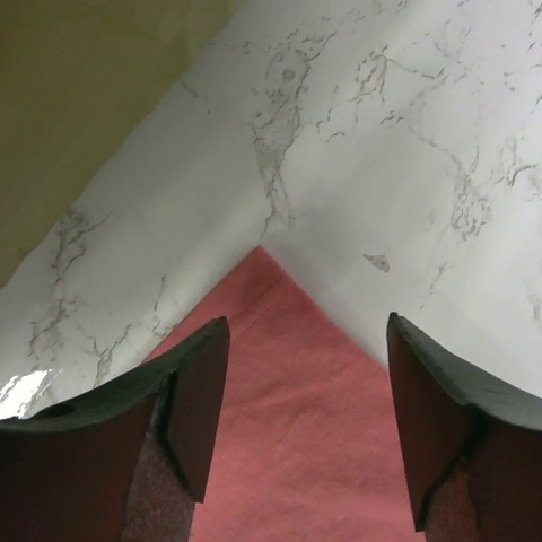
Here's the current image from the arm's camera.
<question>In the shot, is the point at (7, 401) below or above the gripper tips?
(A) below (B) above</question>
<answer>A</answer>
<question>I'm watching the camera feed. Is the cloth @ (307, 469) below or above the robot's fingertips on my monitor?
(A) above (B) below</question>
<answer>B</answer>
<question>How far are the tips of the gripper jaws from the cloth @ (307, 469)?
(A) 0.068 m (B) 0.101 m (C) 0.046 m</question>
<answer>A</answer>
